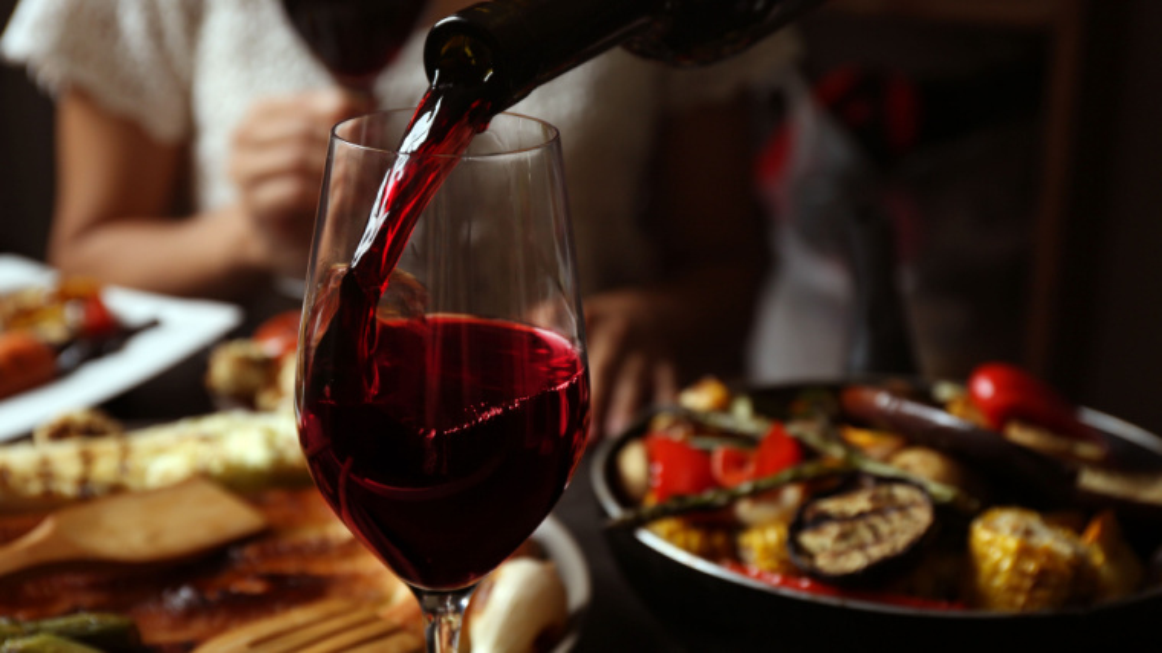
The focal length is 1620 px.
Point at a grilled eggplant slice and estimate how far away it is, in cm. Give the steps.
Position in the image: (861, 531)
Edges: (791, 552), (934, 510)
Span in pixels = sqrt((934 - 791)**2 + (552 - 510)**2) = 149 px
Real span ~ 6.6 cm
Depth = focal length * real span / span in pixels = 1620 * 6.6 / 149 = 71.8 cm
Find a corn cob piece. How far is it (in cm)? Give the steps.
Position in the image: (1025, 562)
Edges: (968, 545), (1090, 581)
Span in pixels = sqrt((1090 - 968)**2 + (581 - 545)**2) = 127 px
Real span ~ 5.4 cm
Depth = focal length * real span / span in pixels = 1620 * 5.4 / 127 = 68.9 cm
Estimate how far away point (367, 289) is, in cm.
57.1
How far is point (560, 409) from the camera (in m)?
0.592
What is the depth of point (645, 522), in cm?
73.5
